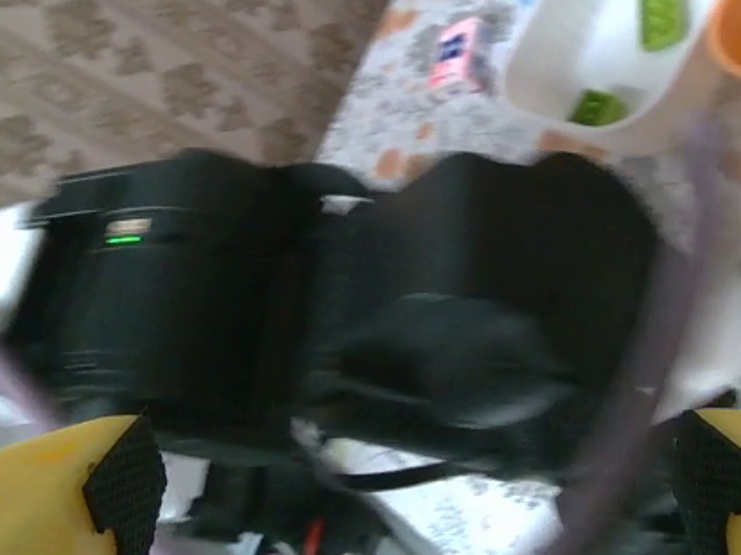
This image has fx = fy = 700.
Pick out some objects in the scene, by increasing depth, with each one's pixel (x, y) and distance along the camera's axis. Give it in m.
green toy block: [594, 108]; 0.534 m
pink eraser: [458, 49]; 0.688 m

